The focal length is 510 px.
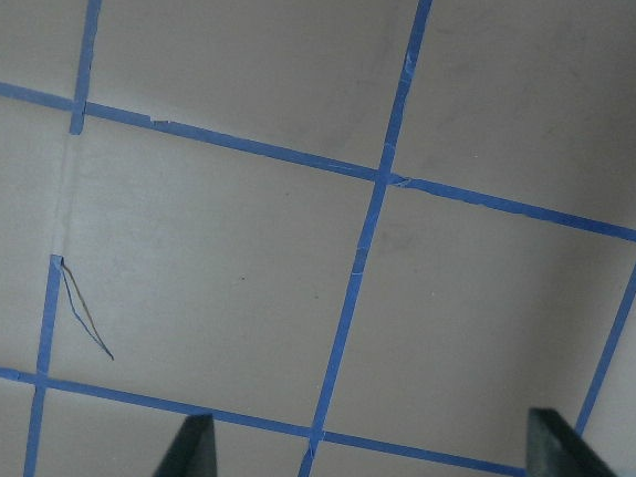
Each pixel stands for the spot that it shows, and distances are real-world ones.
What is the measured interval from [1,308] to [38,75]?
0.642 feet

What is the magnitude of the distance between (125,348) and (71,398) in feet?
0.230

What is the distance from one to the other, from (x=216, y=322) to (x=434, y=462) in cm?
24.0

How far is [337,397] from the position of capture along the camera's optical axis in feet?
1.512

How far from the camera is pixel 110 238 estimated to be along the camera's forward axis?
1.404 ft

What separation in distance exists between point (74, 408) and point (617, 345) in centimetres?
48.7

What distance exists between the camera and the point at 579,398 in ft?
1.526

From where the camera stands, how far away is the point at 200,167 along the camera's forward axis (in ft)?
1.366

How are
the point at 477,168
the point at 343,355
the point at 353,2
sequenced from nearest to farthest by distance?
the point at 353,2 < the point at 477,168 < the point at 343,355

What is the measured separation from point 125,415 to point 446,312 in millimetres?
298

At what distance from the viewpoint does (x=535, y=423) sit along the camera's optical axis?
13.7 centimetres

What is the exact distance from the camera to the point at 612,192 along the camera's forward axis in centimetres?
42.4

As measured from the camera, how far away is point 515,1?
1.286 feet

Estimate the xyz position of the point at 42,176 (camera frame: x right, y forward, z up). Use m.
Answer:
(-0.221, 0.417, 0.050)

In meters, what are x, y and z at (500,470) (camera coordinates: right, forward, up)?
(0.171, 0.479, -0.218)

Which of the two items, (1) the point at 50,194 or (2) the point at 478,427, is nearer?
(1) the point at 50,194

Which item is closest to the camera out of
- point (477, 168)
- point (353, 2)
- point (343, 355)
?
point (353, 2)

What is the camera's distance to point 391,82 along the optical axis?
404 millimetres

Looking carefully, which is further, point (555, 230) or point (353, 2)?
point (555, 230)

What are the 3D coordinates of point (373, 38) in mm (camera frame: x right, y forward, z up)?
(43, 397, 155)

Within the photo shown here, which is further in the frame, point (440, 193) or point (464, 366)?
point (464, 366)

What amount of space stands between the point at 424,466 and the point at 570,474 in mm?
396

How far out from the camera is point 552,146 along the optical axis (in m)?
0.416
